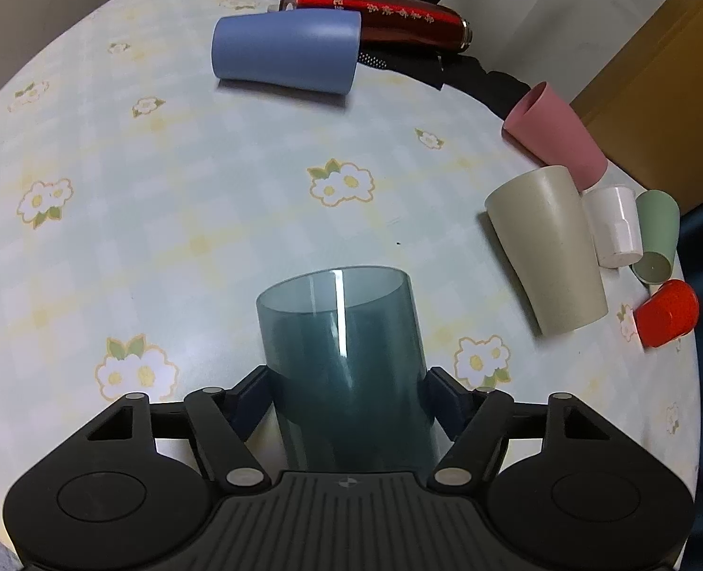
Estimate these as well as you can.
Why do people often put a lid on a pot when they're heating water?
A lid traps heat and steam, so the water boils faster.

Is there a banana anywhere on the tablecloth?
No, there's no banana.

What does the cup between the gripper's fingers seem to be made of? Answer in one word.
Plastic

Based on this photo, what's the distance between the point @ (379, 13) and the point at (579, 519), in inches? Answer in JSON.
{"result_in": 13.9}

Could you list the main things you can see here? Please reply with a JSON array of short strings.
["teal translucent cup", "blue cup", "pink cup", "beige cup", "white cup", "green cup", "red cup", "shiny red cylindrical object", "black cloth-like item", "flower-patterned tablecloth", "black gripper"]

